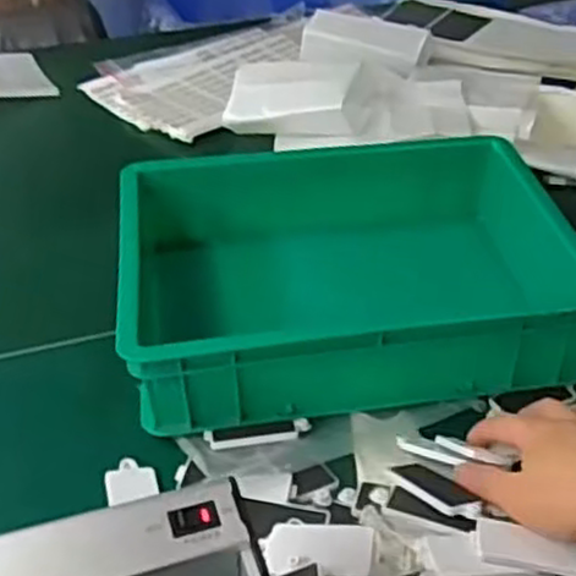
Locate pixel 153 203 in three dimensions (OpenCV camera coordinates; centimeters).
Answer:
(-11.3, -7.0, 74.3)

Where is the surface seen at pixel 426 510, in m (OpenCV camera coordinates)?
(0.081, 0.131, 0.497)

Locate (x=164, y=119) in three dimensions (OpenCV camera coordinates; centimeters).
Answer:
(-12.9, -17.6, 93.3)

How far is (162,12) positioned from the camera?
1200 mm

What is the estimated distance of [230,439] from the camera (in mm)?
581

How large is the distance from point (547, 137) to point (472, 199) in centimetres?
18.1

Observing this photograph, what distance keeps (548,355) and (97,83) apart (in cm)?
63.3

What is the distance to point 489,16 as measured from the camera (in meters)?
1.074

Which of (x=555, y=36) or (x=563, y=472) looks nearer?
(x=563, y=472)

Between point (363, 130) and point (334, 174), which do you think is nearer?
point (334, 174)

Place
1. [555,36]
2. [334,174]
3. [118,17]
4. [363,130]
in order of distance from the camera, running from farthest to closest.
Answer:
[118,17] → [555,36] → [363,130] → [334,174]

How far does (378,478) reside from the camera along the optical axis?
529mm

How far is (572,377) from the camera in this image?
612mm

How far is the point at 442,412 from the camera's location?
599 mm

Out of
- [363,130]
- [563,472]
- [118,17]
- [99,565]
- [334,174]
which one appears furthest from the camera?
[118,17]

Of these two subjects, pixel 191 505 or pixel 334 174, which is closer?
pixel 191 505

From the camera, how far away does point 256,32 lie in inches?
43.85

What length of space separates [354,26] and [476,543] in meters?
0.705

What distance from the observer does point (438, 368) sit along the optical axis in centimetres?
60.2

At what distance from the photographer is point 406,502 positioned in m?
0.508

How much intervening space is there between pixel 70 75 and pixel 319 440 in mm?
668

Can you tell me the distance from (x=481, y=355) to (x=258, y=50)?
585 mm

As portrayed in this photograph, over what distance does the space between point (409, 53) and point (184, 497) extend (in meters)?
0.729
